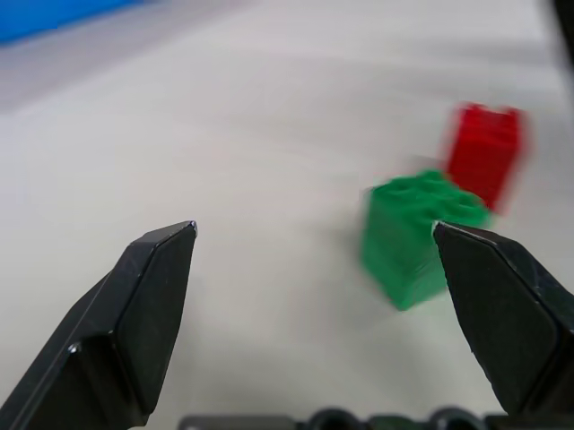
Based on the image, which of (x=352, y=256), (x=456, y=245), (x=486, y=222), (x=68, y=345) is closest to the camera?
(x=68, y=345)

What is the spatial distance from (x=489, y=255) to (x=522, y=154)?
0.10 meters

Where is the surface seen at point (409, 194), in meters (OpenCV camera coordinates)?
(0.044, -0.008, 0.127)

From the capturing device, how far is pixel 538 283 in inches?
2.58

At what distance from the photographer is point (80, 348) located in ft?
0.19

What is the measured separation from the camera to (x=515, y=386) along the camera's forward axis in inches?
2.67

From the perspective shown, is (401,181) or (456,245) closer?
(456,245)

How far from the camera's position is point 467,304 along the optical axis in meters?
0.08

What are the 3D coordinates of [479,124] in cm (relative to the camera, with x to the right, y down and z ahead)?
(9.0, -4.3, 16.3)

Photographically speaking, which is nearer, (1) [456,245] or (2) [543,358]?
(2) [543,358]

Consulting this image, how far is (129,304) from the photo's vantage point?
0.205ft

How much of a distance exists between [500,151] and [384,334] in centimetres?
9.8

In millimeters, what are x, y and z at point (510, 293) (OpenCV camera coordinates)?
(44, 15, 69)

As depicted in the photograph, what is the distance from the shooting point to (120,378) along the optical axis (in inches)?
2.46

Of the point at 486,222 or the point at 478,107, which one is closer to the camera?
the point at 486,222

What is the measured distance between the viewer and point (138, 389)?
64mm

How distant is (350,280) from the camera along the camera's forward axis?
0.14 m

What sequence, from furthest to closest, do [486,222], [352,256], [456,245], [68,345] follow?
[352,256] → [486,222] → [456,245] → [68,345]

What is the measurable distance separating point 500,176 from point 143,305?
0.16 meters

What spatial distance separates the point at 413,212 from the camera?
12.0 cm

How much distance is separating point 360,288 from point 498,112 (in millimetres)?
111
